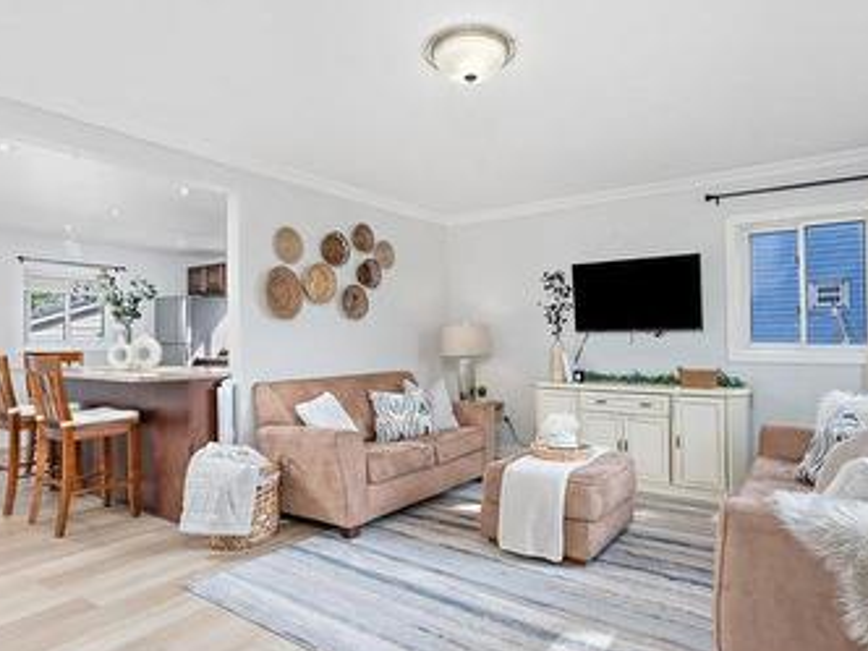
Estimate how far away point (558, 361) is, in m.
4.625
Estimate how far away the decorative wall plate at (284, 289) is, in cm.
393.4
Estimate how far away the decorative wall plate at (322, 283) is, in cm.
420.3
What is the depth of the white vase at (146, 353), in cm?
406.6
